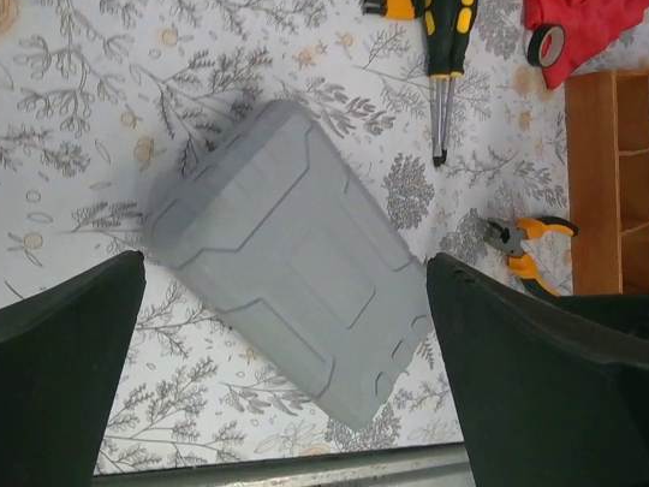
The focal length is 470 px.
(1) Is the grey case near 274,233 at a distance of more than 4 cm from the gripper's fingertips, in a straight line?
(a) Yes (b) No
Solution: a
(2) Please state how far the pliers near 504,235 has to travel left/right, up/down and forward/back, in directions relative to the camera, to get to the grey case near 274,233.
(a) right 20.8 cm, then up 1.3 cm, then back 18.0 cm (b) left 20.8 cm, then up 1.3 cm, then back 18.0 cm
Solution: b
